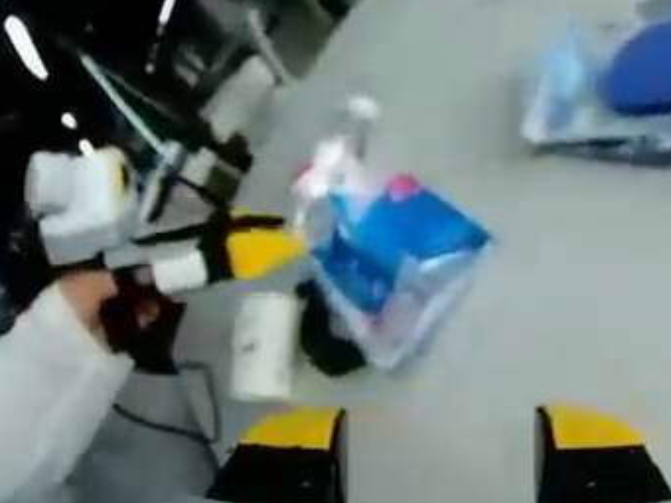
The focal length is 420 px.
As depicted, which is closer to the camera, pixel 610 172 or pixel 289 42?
pixel 610 172

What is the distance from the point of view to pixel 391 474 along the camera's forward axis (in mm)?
218

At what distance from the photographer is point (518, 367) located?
0.184m

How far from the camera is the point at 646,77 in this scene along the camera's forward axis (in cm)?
16.7

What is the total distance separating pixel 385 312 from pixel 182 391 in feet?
1.552

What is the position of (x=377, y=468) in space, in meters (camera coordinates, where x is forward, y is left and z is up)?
(0.228, -0.019, -0.131)

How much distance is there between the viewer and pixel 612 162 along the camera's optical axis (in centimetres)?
18.2

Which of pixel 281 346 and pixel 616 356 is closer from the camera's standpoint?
pixel 616 356

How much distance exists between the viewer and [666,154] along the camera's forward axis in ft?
0.506

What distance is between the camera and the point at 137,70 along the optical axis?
4398 millimetres

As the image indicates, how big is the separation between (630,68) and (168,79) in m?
5.323

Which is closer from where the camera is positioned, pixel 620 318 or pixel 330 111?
pixel 620 318

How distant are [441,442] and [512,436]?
0.043m

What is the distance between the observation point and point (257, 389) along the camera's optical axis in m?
0.314

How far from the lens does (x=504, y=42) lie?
12.27 inches

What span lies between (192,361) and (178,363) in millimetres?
74

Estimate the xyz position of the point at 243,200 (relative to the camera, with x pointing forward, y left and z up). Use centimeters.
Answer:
(70.9, 16.0, 8.6)

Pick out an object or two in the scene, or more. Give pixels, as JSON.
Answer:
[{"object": "blue packet", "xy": [393, 253]}]
